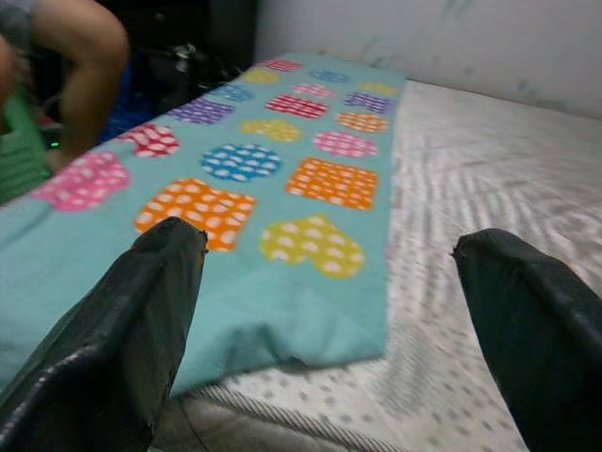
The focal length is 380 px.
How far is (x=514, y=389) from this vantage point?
0.08m

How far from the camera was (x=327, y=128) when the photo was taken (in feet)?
2.67

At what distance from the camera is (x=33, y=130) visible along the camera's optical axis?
3.166ft

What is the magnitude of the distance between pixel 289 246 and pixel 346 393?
19.0cm

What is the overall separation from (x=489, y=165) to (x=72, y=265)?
75.3cm

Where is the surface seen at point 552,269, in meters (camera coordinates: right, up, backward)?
(0.047, -0.009, -0.072)

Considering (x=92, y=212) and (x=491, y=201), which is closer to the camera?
(x=92, y=212)

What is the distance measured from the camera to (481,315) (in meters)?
0.09

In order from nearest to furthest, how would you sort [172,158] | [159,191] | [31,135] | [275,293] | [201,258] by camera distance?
1. [201,258]
2. [275,293]
3. [159,191]
4. [172,158]
5. [31,135]

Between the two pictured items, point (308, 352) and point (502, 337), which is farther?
point (308, 352)

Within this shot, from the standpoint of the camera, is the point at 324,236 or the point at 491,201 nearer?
the point at 324,236

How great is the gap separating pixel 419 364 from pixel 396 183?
0.36 meters

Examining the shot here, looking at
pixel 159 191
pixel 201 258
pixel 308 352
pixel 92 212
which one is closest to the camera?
pixel 201 258

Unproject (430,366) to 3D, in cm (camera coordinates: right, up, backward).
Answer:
(11.8, -13.2, -35.0)

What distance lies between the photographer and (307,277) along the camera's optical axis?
41.8cm

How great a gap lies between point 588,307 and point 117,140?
657mm

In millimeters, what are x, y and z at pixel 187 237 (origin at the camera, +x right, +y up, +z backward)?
(-26, -4, -90)

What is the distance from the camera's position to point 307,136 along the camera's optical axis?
0.76 meters

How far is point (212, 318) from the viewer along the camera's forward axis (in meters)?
0.32

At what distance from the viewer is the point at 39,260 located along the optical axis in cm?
38.5

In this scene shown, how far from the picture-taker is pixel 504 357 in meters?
0.08

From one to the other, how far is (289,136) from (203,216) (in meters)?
0.32

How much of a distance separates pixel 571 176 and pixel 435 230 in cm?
46.1
